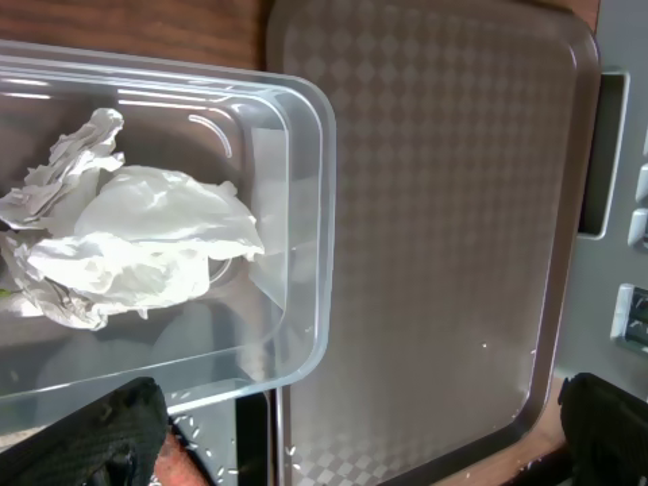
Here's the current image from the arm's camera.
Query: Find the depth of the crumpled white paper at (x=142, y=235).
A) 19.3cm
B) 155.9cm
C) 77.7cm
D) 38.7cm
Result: A) 19.3cm
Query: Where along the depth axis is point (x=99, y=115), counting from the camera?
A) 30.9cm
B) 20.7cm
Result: B) 20.7cm
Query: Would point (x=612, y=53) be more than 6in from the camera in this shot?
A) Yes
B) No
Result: A) Yes
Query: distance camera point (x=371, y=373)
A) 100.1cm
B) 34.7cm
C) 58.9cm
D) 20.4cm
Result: B) 34.7cm
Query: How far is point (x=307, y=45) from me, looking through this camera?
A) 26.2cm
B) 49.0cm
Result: A) 26.2cm
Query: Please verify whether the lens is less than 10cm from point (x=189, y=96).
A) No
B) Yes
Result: A) No
